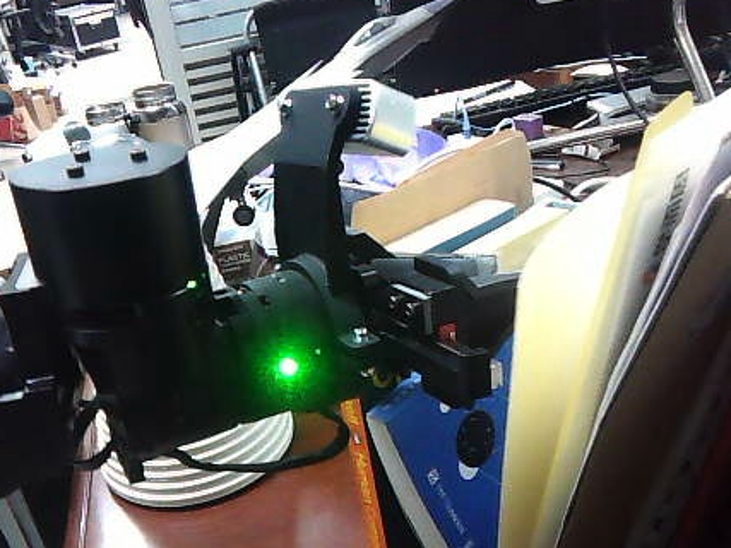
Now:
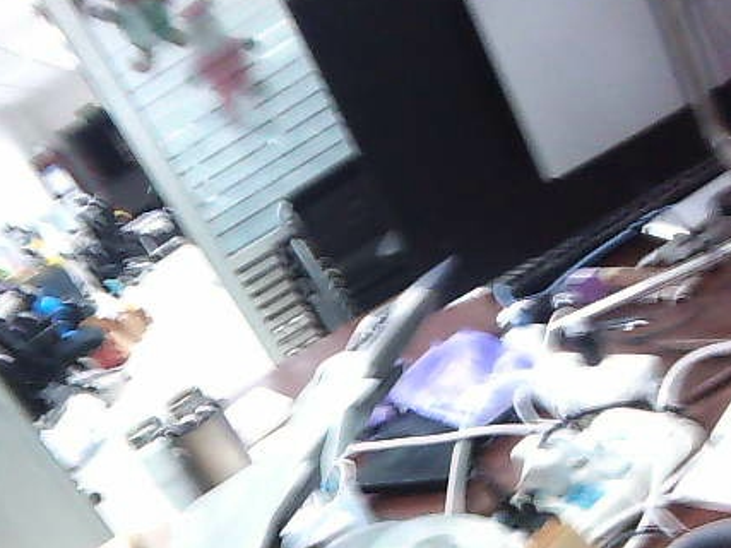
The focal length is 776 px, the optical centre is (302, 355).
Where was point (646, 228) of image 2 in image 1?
[586, 104]
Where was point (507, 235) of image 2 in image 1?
[485, 47]
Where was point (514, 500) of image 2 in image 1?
hidden
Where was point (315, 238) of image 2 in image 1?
[268, 63]
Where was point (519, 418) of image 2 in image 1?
hidden
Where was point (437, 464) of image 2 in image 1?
hidden
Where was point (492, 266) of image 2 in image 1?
[462, 72]
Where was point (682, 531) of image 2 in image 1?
hidden
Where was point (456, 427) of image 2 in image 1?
hidden
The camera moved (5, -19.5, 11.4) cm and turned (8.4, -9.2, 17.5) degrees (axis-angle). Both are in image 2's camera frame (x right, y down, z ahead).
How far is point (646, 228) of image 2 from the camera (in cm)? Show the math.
Match in image 1: (586, 104)
Lens distortion: small
Corrected for the turn = (586, 104) rotated by (-8.4, 9.2, -17.5) degrees = (643, 118)
Parallax in y = 118 - 228 = -110 px
Pixels from centre = 118 - 355 = -237 px
Depth = (focal length * move down - pixels from centre * move ahead) / parallax = (776 * (-19.5) - (-237) * 11.4) / (-110) = (-15132 - (-2701.8)) / (-110) = -12430.2 / (-110) = 113.0 cm
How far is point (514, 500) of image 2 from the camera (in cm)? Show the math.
Match in image 1: hidden, so can't triangulate
Estimated depth: about 70.6 cm
